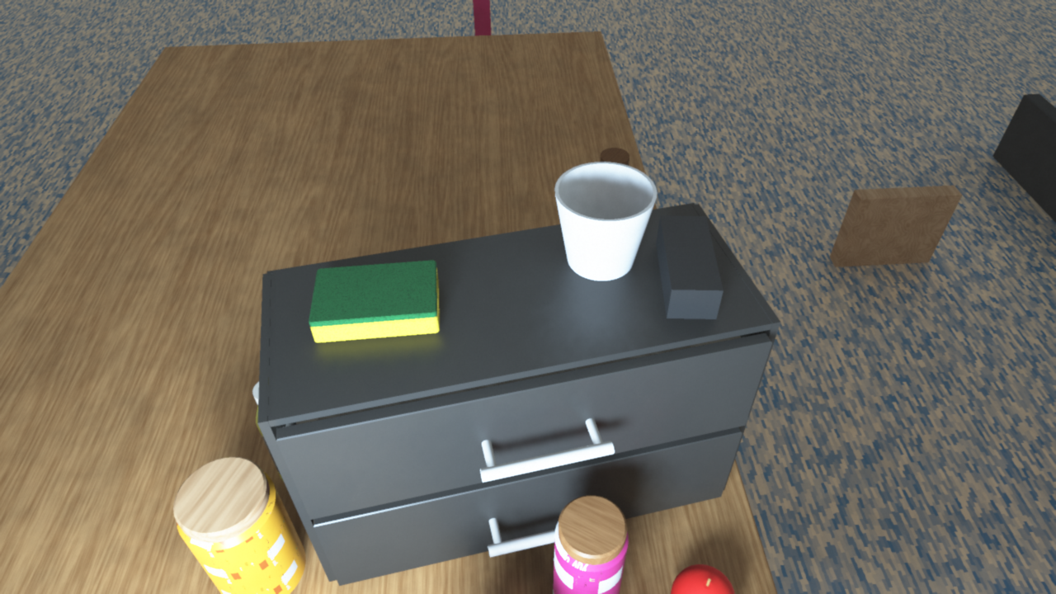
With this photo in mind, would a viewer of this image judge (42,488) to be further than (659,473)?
Yes

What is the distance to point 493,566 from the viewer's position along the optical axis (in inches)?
29.05

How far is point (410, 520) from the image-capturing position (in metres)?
0.664

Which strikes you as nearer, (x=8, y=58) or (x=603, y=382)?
(x=603, y=382)

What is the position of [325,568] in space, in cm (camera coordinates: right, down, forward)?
(-19.9, 26.6, 70.8)

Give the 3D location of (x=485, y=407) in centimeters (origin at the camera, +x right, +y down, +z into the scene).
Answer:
(-3.4, 8.9, 57.7)

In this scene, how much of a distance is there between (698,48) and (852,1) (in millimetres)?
1100

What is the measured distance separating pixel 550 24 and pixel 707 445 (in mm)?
3473

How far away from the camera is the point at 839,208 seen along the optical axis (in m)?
2.622

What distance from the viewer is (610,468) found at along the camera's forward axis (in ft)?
2.252

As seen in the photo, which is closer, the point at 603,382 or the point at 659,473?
the point at 603,382

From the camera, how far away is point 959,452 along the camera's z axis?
186.8cm

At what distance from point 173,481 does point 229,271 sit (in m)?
0.357

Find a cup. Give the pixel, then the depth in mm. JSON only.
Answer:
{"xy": [603, 200], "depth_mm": 671}

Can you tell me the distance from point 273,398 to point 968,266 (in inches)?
97.36

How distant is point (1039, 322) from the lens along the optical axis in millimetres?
2200

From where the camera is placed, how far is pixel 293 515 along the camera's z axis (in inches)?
30.77

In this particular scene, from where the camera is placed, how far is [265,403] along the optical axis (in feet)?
1.824
